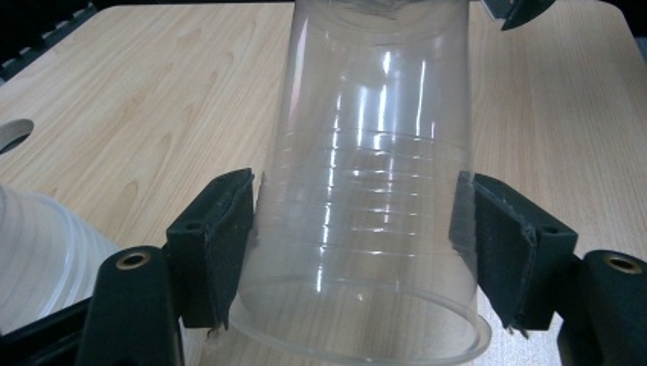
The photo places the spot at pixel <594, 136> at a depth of 8.3 inches.
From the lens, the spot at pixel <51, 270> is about 3.7 inches away.
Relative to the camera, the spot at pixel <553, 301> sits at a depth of 2.8 inches.
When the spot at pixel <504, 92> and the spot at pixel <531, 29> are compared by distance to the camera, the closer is the spot at pixel <504, 92>.
